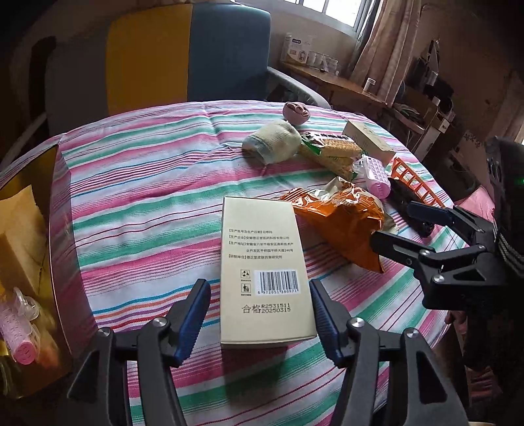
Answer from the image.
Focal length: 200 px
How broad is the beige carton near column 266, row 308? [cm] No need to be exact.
5 centimetres.
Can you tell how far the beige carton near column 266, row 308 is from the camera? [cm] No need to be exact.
10 centimetres.
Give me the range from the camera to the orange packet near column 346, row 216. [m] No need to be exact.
0.16 metres.
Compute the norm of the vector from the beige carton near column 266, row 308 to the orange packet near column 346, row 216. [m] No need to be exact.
0.11 metres.
